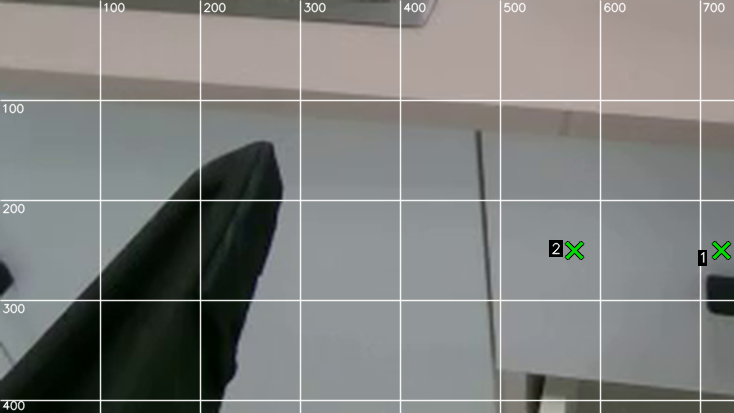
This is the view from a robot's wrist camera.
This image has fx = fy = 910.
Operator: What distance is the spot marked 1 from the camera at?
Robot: Looks like 482 mm.
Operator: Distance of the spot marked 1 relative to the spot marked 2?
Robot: My estimate is 84 mm.
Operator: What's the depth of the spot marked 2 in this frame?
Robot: 511 mm, roughly.
